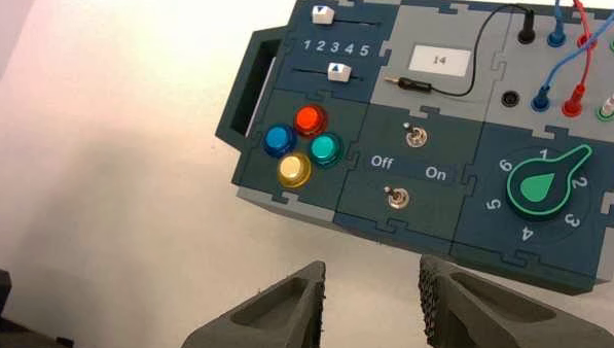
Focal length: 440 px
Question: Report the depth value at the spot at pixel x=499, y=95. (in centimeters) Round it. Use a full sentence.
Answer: In camera coordinates, the spot at pixel x=499, y=95 has a depth of 34 cm.

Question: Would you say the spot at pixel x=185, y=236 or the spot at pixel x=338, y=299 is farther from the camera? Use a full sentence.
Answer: As for the spot at pixel x=185, y=236 and the spot at pixel x=338, y=299, the farther away is the spot at pixel x=185, y=236.

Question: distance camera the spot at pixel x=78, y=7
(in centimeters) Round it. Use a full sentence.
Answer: The spot at pixel x=78, y=7 has a depth from the camera of 74 cm.

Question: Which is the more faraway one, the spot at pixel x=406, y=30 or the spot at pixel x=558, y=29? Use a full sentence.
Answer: Of the spot at pixel x=406, y=30 and the spot at pixel x=558, y=29, the more remote from the camera is the spot at pixel x=406, y=30.

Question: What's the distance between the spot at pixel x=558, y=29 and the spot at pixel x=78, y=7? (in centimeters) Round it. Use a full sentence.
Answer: The distance from the spot at pixel x=558, y=29 to the spot at pixel x=78, y=7 is 71 cm.

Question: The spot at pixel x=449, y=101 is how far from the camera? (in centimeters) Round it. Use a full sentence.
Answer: The distance between the camera and the spot at pixel x=449, y=101 comes out to 36 cm.

